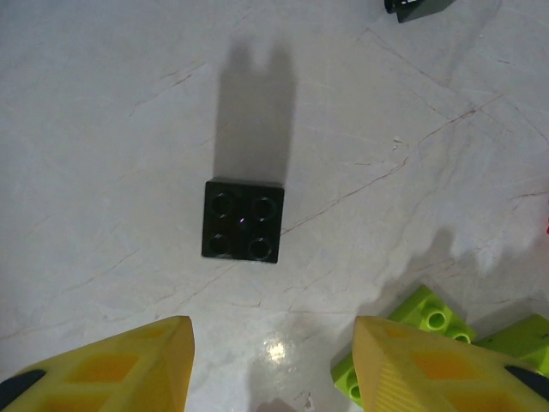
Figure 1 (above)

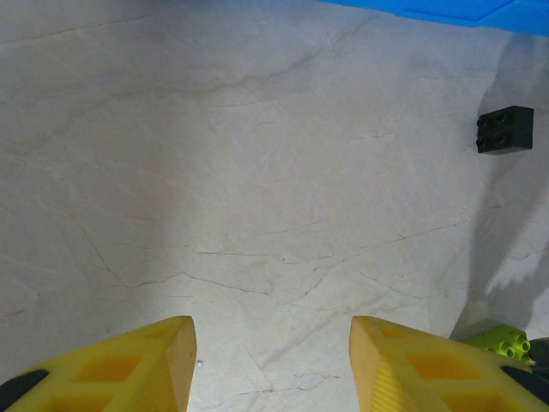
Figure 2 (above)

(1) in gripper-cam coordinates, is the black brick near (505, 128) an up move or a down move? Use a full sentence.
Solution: In my own camera frame, to point at the black brick near (505, 128) I have to go up.
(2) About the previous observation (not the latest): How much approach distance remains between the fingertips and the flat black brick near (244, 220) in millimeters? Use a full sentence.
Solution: In the gripper's forward direction, the gap from the tips to the flat black brick near (244, 220) measures 49 millimetres.
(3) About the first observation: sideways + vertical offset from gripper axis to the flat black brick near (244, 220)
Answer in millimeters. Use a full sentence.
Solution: Aligning the claw with the flat black brick near (244, 220) in the gripper's own frame takes 11 millimetres to the left and 9 millimetres up.
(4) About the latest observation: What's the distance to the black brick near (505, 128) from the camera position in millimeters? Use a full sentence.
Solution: From where the picture was taken, the black brick near (505, 128) is about 256 millimetres away.
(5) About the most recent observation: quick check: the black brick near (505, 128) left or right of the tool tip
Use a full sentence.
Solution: To grasp the black brick near (505, 128), the jaws have to slide right.
